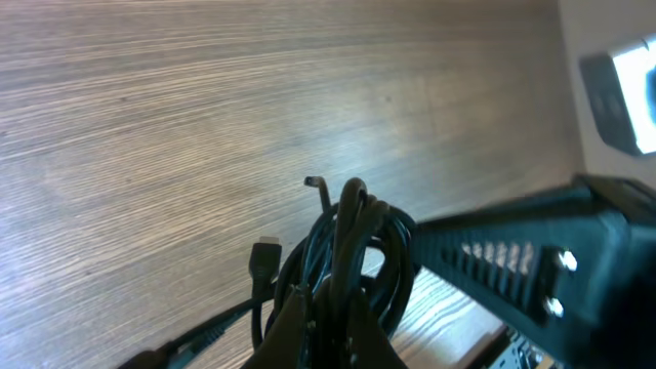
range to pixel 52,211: 25.0 cm
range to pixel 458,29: 51.7 cm
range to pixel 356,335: 6.5 cm
